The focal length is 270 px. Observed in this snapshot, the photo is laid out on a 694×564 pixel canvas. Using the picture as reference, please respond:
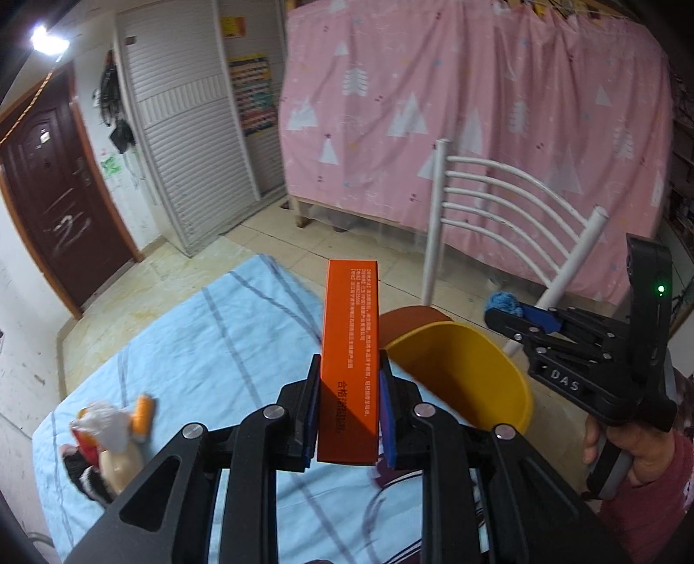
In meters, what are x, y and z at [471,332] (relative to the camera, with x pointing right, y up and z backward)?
(0.194, -0.057, -0.389)

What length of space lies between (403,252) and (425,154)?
57.7 cm

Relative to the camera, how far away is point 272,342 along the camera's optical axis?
0.269 m

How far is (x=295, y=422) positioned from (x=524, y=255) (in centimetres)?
52.0

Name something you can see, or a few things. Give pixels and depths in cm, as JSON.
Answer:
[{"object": "long orange box", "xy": [350, 347], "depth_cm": 10.7}, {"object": "pink curtain", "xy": [477, 108], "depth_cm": 79.2}, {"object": "yellow bin", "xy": [490, 390], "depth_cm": 39.4}]

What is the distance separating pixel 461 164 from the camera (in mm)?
973

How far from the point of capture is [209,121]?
1.367 meters

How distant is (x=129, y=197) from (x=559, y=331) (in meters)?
2.576

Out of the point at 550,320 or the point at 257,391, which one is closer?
the point at 550,320

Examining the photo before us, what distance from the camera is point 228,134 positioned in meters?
1.545

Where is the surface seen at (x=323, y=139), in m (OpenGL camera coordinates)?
(-0.136, 0.844, -1.256)

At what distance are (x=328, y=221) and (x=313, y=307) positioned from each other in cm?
152.5

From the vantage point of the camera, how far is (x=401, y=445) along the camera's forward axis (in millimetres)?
66

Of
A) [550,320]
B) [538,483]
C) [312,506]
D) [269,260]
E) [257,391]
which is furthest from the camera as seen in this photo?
[269,260]

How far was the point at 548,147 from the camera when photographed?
0.729m

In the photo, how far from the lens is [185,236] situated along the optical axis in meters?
1.645

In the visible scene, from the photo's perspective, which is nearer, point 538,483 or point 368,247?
point 538,483

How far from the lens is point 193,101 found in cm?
118.7
